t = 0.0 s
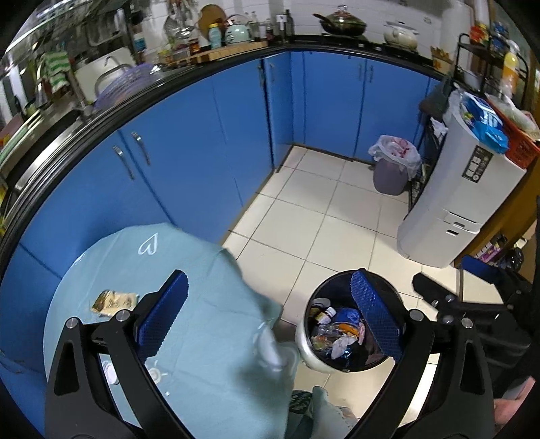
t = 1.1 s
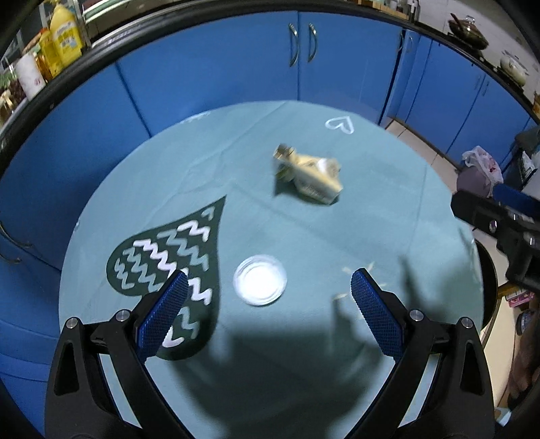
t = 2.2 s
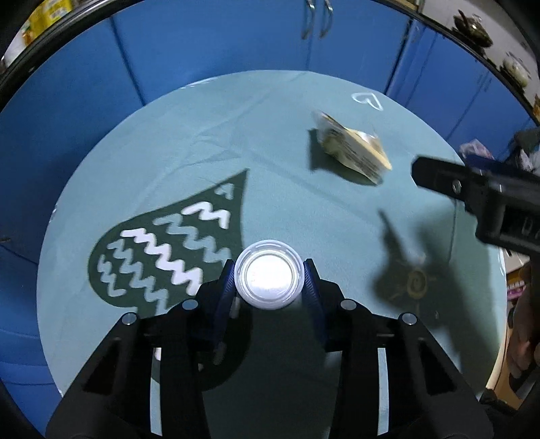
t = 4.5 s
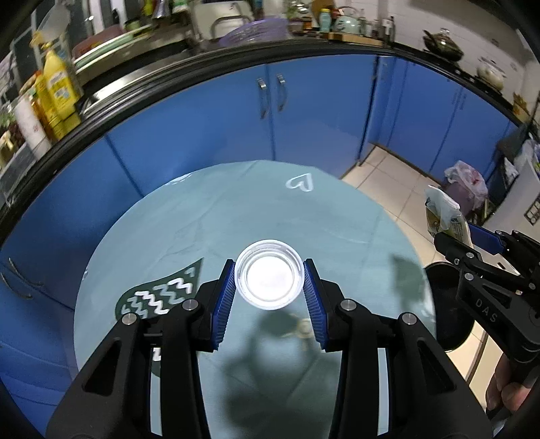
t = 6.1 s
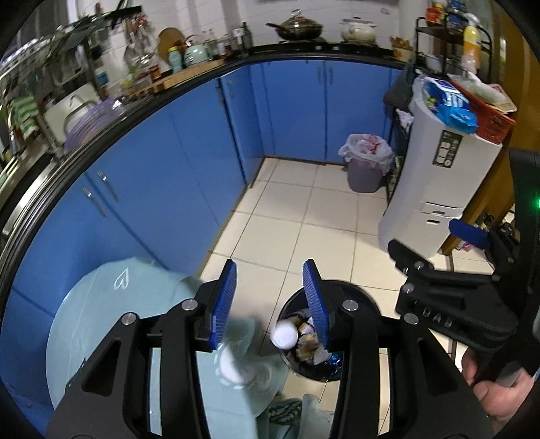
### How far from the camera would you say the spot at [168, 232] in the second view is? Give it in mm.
Approx. 201 mm

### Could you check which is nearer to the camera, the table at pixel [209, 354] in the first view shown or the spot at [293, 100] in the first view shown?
The table at pixel [209, 354] in the first view shown

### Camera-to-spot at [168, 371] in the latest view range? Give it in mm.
Approx. 44 mm

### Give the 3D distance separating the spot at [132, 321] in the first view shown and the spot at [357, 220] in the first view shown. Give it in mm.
Approx. 1137 mm

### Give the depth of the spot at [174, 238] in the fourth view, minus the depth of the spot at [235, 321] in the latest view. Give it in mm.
-53 mm

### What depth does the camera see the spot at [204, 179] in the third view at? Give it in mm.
Approx. 162 mm

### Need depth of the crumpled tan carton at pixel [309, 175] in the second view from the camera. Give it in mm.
Approx. 183 mm

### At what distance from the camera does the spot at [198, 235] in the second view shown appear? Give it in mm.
Approx. 197 mm

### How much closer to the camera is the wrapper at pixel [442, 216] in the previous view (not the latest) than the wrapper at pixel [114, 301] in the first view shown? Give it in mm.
134 mm

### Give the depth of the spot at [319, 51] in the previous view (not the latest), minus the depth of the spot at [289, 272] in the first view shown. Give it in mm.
-459 mm

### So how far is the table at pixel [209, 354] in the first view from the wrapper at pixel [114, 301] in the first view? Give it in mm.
Approx. 182 mm

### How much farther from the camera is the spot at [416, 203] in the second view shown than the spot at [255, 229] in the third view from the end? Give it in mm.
56 mm

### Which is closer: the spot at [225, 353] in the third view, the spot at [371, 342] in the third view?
The spot at [371, 342] in the third view

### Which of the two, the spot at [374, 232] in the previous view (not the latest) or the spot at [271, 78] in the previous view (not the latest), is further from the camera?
The spot at [271, 78] in the previous view (not the latest)

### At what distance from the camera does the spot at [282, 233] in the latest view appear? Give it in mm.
Approx. 1102 mm

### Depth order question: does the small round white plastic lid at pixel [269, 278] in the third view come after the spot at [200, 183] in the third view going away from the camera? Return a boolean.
False

